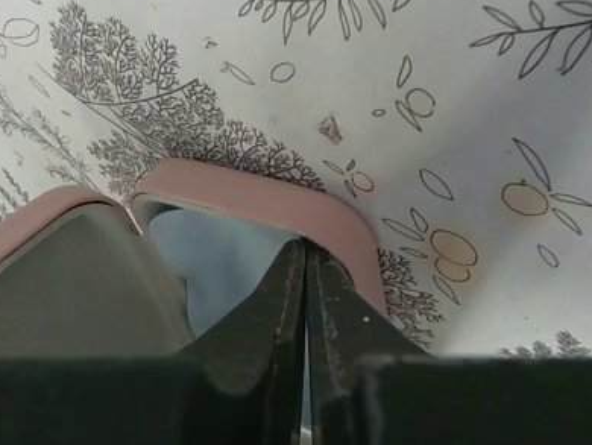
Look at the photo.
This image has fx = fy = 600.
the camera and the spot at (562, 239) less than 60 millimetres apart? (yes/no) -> No.
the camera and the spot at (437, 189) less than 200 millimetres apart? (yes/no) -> Yes.
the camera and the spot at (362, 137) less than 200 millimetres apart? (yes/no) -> Yes.
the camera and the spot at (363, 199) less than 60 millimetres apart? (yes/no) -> No.
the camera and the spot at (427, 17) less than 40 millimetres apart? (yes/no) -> No.
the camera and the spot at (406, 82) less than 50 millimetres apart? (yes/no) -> No.
